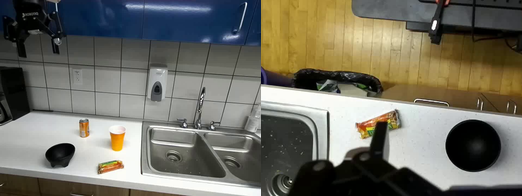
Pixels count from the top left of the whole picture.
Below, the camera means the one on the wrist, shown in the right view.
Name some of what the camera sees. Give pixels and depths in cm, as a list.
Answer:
- black bowl [473, 146]: 62.8 cm

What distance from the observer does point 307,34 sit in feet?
5.556

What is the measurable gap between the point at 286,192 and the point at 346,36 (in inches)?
40.49

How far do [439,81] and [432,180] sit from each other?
38.14 inches

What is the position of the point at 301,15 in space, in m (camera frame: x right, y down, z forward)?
(-0.562, -0.516, 1.691)

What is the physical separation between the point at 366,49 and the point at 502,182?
1.200m

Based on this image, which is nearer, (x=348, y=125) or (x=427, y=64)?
(x=348, y=125)

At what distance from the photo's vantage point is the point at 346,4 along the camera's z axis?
1.620 meters

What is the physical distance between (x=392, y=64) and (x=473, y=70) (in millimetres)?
489

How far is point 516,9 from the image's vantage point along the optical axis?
55.5 centimetres

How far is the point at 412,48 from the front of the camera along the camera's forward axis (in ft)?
5.147

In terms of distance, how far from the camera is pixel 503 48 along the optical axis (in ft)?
4.804

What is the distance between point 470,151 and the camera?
0.631m

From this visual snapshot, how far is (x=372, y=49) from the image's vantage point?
1.617 m

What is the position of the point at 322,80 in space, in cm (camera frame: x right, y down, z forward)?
(-30.9, -7.9, 119.6)

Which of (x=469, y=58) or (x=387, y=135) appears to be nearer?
(x=387, y=135)

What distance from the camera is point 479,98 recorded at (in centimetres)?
121.4

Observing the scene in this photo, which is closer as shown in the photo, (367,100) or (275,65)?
(367,100)
